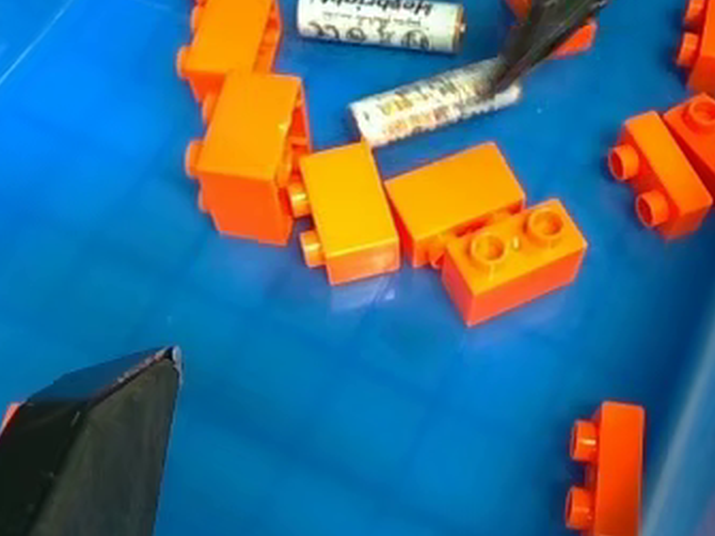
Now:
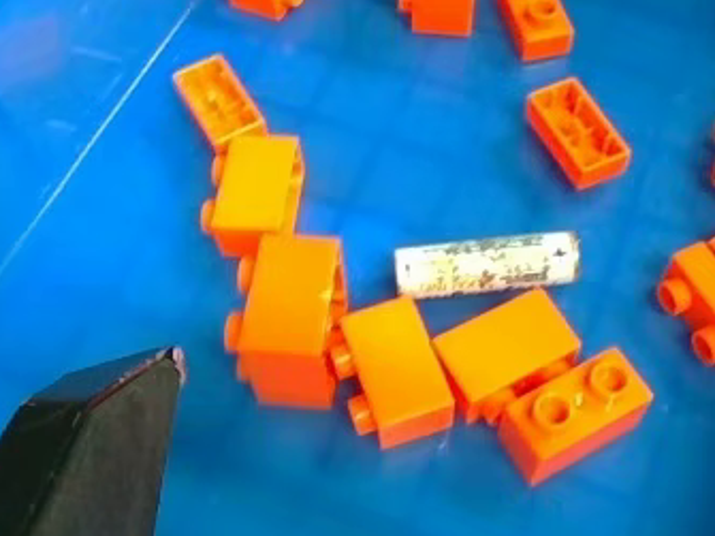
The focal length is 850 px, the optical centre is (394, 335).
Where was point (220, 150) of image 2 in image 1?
[200, 0]
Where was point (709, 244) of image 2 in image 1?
[662, 115]
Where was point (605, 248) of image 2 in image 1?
[560, 112]
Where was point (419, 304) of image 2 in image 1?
[375, 151]
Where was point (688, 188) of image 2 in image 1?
[648, 63]
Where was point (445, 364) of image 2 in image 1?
[393, 204]
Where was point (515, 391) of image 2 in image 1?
[457, 232]
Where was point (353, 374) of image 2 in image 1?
[307, 212]
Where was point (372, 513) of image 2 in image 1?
[316, 341]
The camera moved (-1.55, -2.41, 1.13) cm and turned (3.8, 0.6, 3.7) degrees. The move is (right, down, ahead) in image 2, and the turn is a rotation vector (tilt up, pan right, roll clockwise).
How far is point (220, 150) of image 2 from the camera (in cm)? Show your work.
In image 1: (200, 0)
Lens distortion: small
Without the rotation = (200, 0) rotated by (-3.8, -0.6, -3.7) degrees = (176, 76)
Shift in y = 76 − 150 = -74 px
Pixels from centre = 76 − 335 = -259 px
Depth = (focal length × move down − pixels from centre × move ahead) / shift = (850 × (-2.41) − (-259) × 1.13) / (-74) = (-2048.5 − (-292.67)) / (-74) = -1755.83 / (-74) = 23.7 cm
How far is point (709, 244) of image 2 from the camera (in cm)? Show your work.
In image 1: (662, 115)
Lens distortion: small
Without the rotation = (662, 115) rotated by (-3.8, -0.6, -3.7) degrees = (636, 159)
Shift in y = 159 − 244 = -85 px
Pixels from centre = 159 − 335 = -176 px
Depth = (focal length × move down − pixels from centre × move ahead) / shift = (850 × (-2.41) − (-176) × 1.13) / (-85) = (-2048.5 − (-198.88)) / (-85) = -1849.62 / (-85) = 21.8 cm
